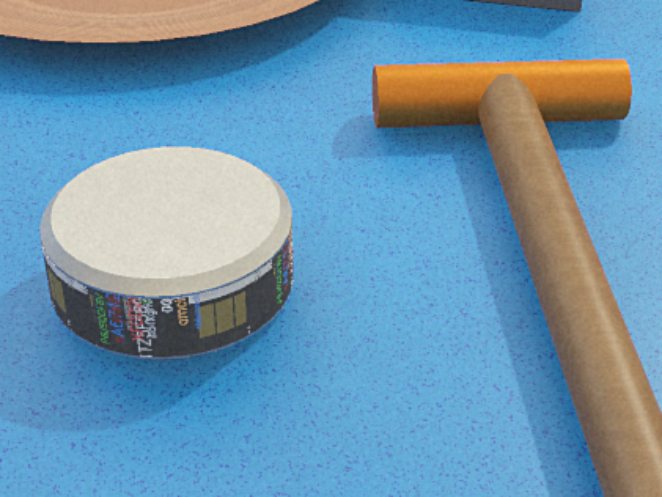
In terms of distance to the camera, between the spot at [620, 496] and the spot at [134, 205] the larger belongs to the spot at [134, 205].
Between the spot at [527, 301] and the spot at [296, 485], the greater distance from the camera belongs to the spot at [527, 301].
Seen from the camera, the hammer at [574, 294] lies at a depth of 415 mm.
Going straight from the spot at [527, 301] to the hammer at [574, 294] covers 37 mm.
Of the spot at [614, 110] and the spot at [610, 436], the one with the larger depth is the spot at [614, 110].
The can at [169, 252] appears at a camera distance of 416 mm.
